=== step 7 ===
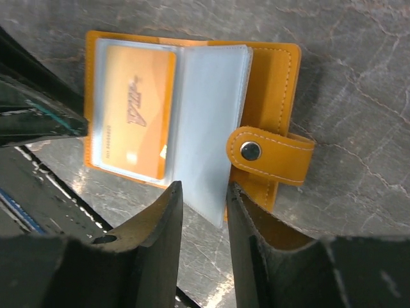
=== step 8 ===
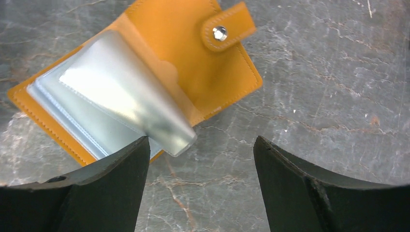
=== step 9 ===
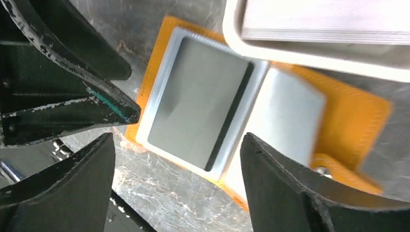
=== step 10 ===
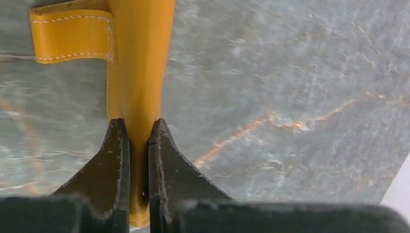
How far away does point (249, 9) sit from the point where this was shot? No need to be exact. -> The camera is 9 inches from point (249, 9).
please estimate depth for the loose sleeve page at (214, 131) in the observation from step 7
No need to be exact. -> It's about 6 inches away.
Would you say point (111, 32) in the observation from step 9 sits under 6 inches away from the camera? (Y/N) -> N
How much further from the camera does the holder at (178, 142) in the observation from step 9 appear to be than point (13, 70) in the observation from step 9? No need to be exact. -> Looks like 4 inches.
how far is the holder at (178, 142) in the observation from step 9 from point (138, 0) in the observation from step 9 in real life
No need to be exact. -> That's roughly 5 inches.
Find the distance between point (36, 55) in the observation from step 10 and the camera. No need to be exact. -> About 6 inches.
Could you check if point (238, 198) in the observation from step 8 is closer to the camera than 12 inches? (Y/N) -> Y
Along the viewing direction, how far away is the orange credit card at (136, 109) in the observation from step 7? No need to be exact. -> Depth: 7 inches.
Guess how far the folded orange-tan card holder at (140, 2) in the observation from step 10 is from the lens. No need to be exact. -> About 4 inches from the camera.
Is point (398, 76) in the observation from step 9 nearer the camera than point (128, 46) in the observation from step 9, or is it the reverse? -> point (398, 76) in the observation from step 9
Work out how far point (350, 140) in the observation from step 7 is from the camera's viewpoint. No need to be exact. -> 6 inches or so.
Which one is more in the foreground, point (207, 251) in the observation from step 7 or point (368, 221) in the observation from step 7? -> Point (368, 221) in the observation from step 7 is in front.
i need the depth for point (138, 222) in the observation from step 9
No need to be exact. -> About 10 inches from the camera.
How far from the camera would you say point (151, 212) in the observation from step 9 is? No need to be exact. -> I'd estimate 10 inches.
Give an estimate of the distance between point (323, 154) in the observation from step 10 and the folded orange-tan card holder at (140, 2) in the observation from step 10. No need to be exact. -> The distance is about 12 inches.
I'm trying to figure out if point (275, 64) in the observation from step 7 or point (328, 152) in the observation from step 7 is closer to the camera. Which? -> Point (275, 64) in the observation from step 7, it seems.
